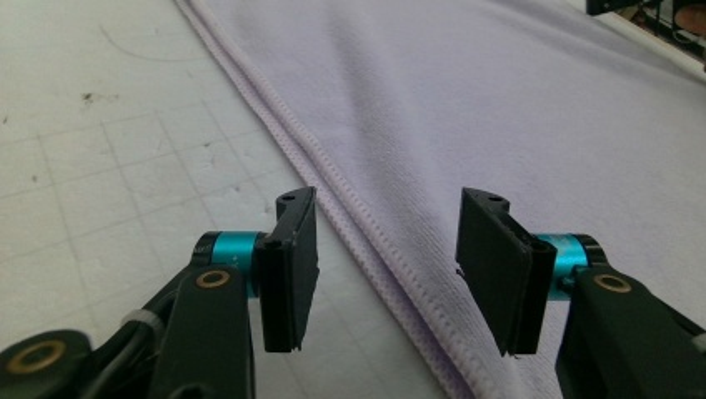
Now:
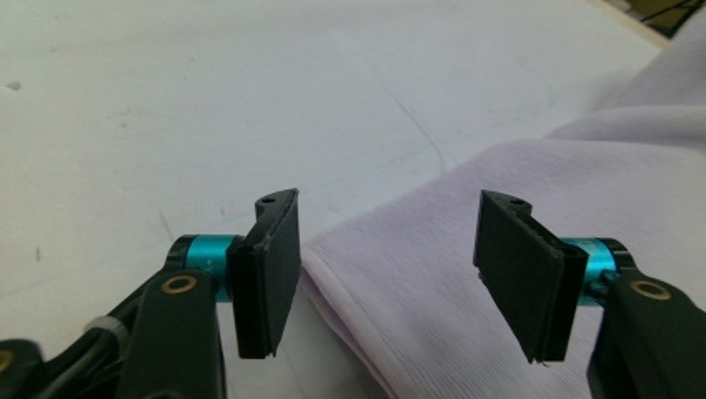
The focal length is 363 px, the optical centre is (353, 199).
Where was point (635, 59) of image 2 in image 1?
out of view
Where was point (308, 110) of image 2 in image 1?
out of view
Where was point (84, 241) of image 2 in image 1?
[27, 34]
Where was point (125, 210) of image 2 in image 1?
[67, 21]
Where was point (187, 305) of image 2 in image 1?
on the gripper
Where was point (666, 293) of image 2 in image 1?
on the gripper
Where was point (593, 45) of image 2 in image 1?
out of view
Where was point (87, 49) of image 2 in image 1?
out of view
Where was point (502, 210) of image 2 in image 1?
on the gripper
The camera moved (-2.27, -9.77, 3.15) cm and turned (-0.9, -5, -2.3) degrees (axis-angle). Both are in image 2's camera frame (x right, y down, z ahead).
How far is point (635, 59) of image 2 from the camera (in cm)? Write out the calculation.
Same point in image 1: out of view, so can't triangulate
Depth ~ 34.0 cm
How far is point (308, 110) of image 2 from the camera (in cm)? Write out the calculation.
Same point in image 1: out of view, so can't triangulate
Depth ~ 20.7 cm
